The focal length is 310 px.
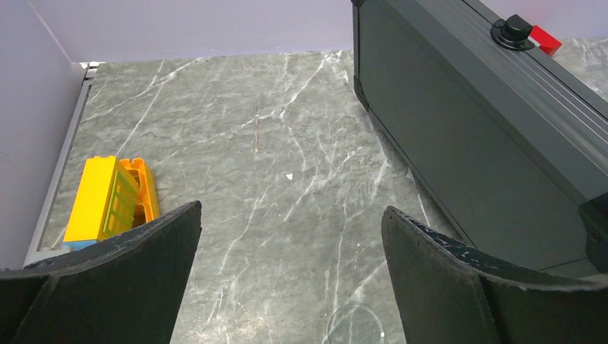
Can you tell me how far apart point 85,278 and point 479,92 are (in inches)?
9.61

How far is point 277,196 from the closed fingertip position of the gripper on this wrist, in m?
0.285

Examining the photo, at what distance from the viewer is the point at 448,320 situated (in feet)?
0.266

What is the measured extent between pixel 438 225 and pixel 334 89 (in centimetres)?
27.9

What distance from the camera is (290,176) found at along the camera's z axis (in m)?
0.449

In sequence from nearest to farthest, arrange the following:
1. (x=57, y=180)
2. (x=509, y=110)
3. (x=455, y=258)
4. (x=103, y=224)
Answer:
1. (x=455, y=258)
2. (x=509, y=110)
3. (x=103, y=224)
4. (x=57, y=180)

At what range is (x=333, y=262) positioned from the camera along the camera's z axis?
0.389m

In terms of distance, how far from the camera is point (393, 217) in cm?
13.1

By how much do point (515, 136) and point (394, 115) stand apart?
17.5 centimetres

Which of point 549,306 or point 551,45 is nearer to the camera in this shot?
point 549,306

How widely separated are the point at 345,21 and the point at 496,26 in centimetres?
37.5

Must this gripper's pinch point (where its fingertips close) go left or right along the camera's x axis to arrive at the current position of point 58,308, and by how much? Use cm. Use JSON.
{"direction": "left", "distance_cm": 4.4}

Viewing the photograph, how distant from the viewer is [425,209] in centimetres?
42.9

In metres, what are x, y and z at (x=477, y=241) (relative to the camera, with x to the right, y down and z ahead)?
(0.186, 0.073, 0.329)

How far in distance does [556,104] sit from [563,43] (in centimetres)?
61.7

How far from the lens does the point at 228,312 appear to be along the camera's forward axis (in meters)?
0.356

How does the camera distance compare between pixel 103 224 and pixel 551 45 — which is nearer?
pixel 103 224

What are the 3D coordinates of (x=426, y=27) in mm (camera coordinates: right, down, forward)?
(99, -117, 244)

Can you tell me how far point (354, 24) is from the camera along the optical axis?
0.352 m

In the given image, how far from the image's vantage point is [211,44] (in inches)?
21.66

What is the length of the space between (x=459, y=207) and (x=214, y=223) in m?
0.297

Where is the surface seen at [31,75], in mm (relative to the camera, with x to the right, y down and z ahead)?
(-404, -146, 455)

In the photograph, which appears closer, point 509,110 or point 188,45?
point 509,110

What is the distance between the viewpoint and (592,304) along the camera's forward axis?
4.5 centimetres

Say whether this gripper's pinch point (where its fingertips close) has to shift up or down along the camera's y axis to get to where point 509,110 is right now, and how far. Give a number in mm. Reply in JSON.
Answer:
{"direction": "up", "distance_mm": 60}

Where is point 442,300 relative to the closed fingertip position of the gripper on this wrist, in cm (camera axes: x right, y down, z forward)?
(4.5, 1.8, -6.4)

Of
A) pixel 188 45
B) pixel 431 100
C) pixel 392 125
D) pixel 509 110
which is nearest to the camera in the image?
pixel 509 110
